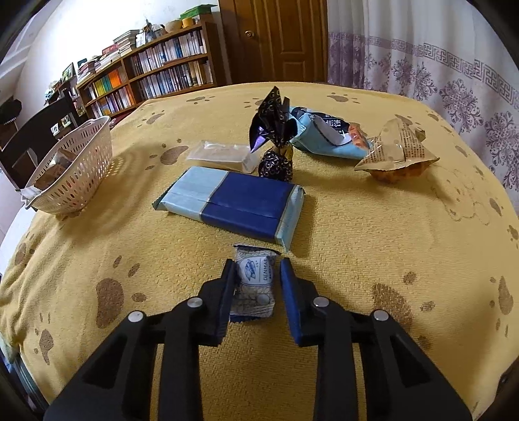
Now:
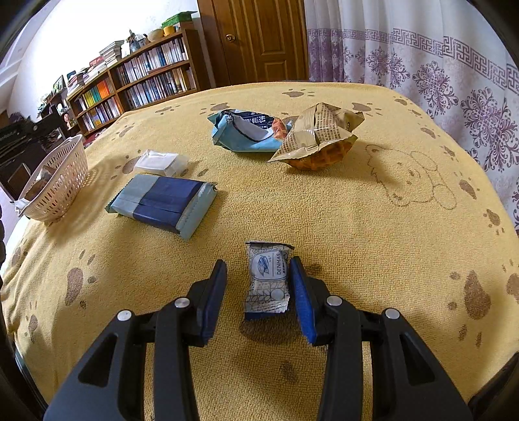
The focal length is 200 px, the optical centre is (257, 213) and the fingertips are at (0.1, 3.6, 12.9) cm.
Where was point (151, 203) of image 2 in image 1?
[230, 203]
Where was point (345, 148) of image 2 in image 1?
[424, 166]
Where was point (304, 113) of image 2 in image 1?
[388, 126]
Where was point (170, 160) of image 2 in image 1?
[243, 153]
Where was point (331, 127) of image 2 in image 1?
[418, 146]
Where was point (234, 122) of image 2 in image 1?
[315, 122]
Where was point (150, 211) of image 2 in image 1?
[230, 213]
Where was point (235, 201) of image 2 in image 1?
[327, 208]
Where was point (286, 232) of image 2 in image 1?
[383, 242]
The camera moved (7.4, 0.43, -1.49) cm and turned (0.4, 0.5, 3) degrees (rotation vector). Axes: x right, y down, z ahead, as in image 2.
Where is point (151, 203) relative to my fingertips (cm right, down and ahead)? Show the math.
Match in image 1: (230, 203)
Lens distortion: too large to triangulate
Depth by eye: about 16.4 cm
Right of the camera: about -9.7 cm
Down from the camera: about -0.9 cm
From the fingertips = (right, down, depth) - fingertips = (-9.7, -0.9, 16.4) - (0.1, 3.6, 12.9) = (-9.8, -4.5, 3.5) cm
Is that point where the fingertips would close? no
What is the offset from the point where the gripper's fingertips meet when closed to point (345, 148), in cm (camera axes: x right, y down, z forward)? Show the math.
Match in image 1: (424, 166)
Lens distortion: too large to triangulate
Depth by eye: about 14.5 cm
Right of the camera: about 7.1 cm
Down from the camera: about -5.3 cm
From the fingertips = (right, down, depth) - fingertips = (7.1, -5.3, 14.5) - (0.1, 3.6, 12.9) = (7.0, -8.9, 1.6) cm
Is that point where the fingertips would close? no
